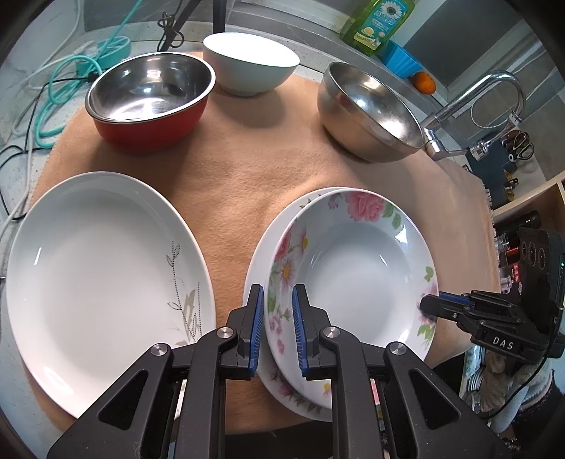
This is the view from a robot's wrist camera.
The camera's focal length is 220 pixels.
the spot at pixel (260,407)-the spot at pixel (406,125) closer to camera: spot at pixel (260,407)
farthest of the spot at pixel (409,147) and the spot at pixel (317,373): spot at pixel (409,147)
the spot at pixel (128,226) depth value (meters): 0.126
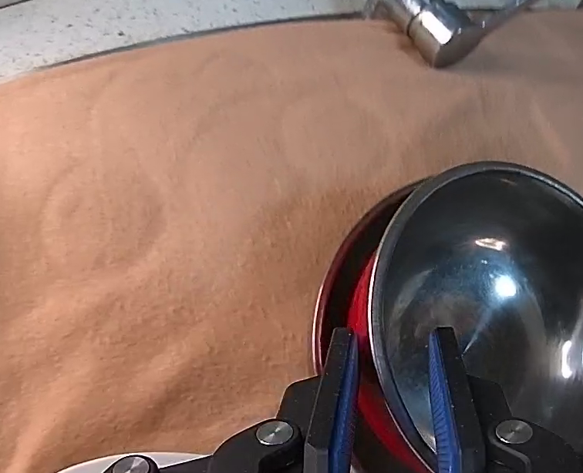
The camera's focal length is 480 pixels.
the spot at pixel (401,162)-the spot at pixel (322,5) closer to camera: spot at pixel (401,162)
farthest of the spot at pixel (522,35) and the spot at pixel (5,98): spot at pixel (522,35)
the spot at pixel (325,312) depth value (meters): 0.138
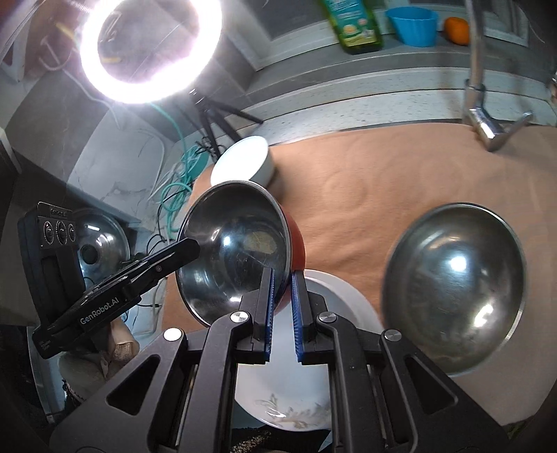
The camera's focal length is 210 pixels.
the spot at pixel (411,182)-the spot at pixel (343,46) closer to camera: spot at pixel (411,182)
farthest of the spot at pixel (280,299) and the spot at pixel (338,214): spot at pixel (338,214)
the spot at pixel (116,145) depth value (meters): 0.461
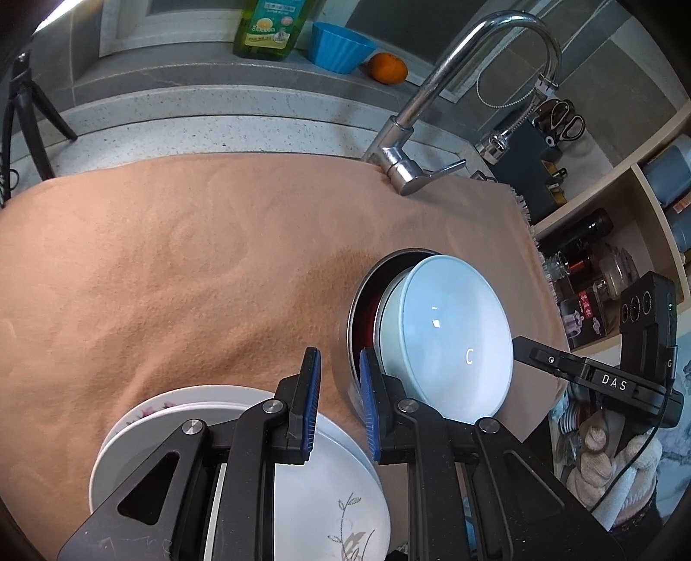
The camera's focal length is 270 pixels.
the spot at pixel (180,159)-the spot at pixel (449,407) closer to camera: spot at pixel (449,407)
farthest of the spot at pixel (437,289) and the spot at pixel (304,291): spot at pixel (304,291)
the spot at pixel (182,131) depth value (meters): 0.260
